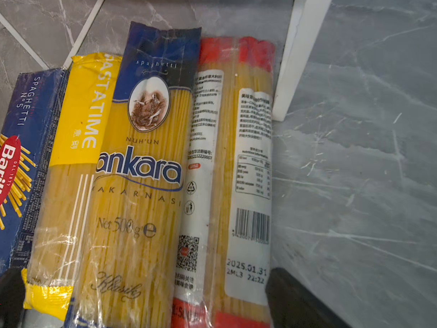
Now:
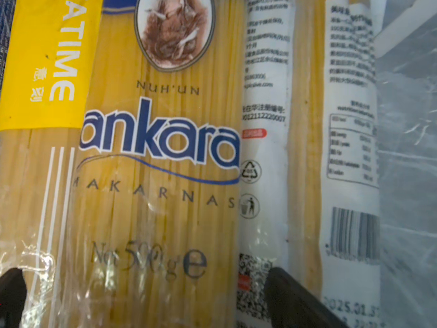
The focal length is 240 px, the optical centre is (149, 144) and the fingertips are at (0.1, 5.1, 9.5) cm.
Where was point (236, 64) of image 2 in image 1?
[181, 128]
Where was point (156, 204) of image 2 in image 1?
[132, 199]
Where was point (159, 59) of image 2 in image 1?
[139, 126]
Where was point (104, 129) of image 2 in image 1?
[108, 161]
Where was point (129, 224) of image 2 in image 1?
[118, 209]
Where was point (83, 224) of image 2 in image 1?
[94, 210]
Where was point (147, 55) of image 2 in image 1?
[132, 124]
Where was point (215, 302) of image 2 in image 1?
[160, 251]
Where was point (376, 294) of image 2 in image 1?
[263, 261]
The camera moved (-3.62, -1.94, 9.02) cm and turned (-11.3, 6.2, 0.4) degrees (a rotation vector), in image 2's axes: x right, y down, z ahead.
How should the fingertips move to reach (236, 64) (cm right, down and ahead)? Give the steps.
Match in image 1: (181, 128)
Lens distortion: small
With the camera's turn undone = (181, 128) rotated by (11.3, -6.2, -0.4) degrees = (155, 79)
Parallax in x = 155 − 236 = -81 px
Pixels from centre = 155 − 149 = 6 px
Depth = (focal length × move right − pixels from centre × move ahead) / parallax = (240 × (-3.62) − 6 × 9.02) / (-81) = (-868.8 − 54.12) / (-81) = -922.92 / (-81) = 11.4 cm
Right of the camera ≈ 4.1 cm
Down from the camera ≈ -3.5 cm
From the fingertips = (right, down, depth) − fingertips = (4.1, -3.5, 11.4) − (0.1, 5.1, 9.5) = (4.0, -8.6, 1.9) cm
Between the fingers? no
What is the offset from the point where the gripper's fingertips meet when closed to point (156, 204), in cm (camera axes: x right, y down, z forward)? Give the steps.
Match in image 1: (132, 199)
Lens distortion: small
With the camera's turn undone = (132, 199) rotated by (11.3, -6.2, -0.4) degrees = (106, 151)
Parallax in y = 151 − 204 = -53 px
Pixels from centre = 151 − 144 = 7 px
Depth = (focal length × move down − pixels from centre × move ahead) / parallax = (240 × (-1.94) − 7 × 9.02) / (-53) = (-465.6 − 63.14) / (-53) = -528.74 / (-53) = 10.0 cm
Right of the camera ≈ 0.3 cm
Down from the camera ≈ 2.3 cm
From the fingertips = (right, down, depth) − fingertips = (0.3, 2.3, 10.0) − (0.1, 5.1, 9.5) = (0.2, -2.8, 0.5) cm
Between the fingers? no
